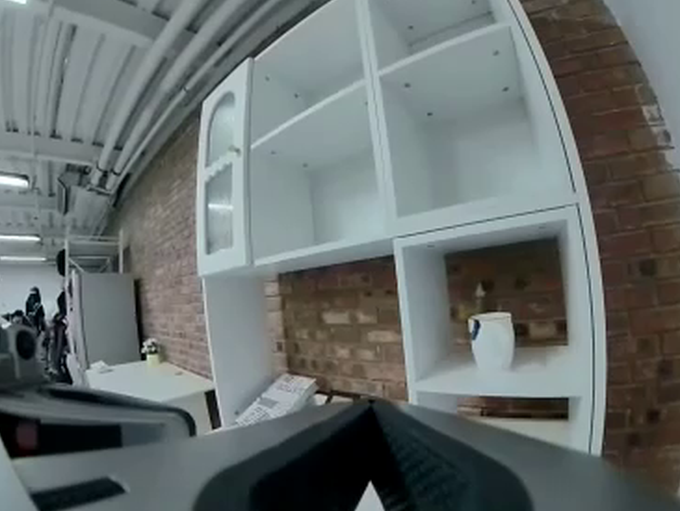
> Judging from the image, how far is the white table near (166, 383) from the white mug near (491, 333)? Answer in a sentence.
The white table near (166, 383) and the white mug near (491, 333) sit about 176.2 cm from each other.
